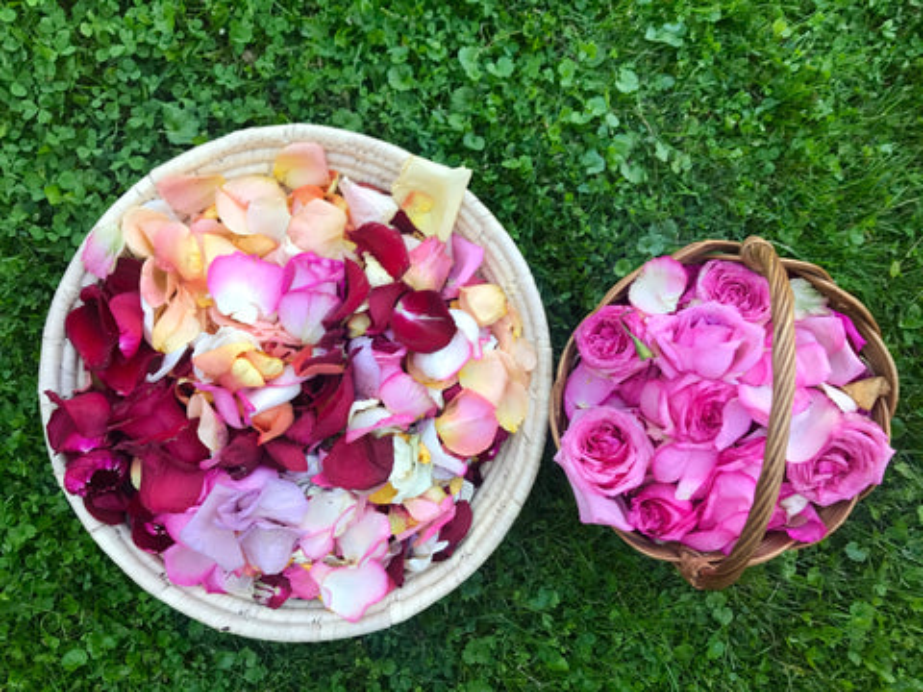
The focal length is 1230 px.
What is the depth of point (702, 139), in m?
1.047
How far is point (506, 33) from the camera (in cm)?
102.3
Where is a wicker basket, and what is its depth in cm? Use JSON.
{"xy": [489, 494], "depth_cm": 94.3}
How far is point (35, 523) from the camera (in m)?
1.031
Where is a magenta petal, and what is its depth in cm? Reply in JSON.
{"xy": [358, 464], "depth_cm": 82.6}
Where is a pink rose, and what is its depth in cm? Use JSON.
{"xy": [604, 462], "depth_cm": 86.8}
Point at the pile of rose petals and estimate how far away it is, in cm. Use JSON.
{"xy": [293, 381], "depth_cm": 82.3}
